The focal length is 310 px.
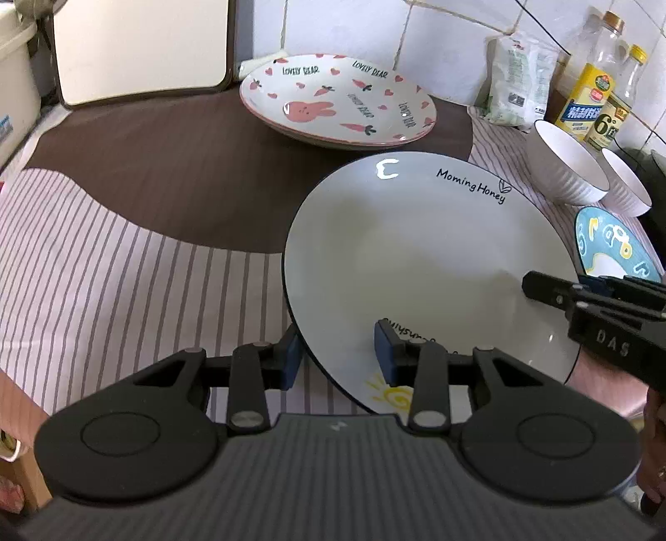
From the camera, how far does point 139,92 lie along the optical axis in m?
0.29

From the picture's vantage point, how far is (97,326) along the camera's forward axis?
147mm

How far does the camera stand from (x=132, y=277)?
0.17 meters

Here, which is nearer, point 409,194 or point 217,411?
point 217,411

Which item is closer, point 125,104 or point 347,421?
point 347,421

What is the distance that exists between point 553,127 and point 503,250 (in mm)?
234

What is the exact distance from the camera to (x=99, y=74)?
0.25 metres

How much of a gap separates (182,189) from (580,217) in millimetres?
364

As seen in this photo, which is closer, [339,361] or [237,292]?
[339,361]

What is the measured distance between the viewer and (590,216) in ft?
0.81

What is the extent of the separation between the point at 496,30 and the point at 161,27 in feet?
1.37

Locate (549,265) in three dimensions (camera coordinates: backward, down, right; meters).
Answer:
(-0.179, 0.005, 0.150)

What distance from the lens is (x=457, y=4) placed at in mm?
268

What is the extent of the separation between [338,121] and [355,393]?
0.817ft

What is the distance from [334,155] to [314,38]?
0.654 ft

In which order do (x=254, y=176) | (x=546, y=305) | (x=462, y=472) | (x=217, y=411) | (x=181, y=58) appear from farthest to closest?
1. (x=181, y=58)
2. (x=254, y=176)
3. (x=546, y=305)
4. (x=217, y=411)
5. (x=462, y=472)

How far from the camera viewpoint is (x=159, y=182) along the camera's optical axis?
0.22 metres

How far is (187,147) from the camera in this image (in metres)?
0.24

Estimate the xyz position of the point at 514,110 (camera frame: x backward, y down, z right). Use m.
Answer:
(-0.337, -0.202, 0.246)

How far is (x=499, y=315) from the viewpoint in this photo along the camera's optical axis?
17.7 cm

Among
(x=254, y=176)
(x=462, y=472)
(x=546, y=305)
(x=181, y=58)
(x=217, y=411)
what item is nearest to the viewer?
(x=462, y=472)

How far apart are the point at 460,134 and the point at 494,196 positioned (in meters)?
0.16

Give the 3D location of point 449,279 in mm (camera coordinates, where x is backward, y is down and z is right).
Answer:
(-187, 14, 72)
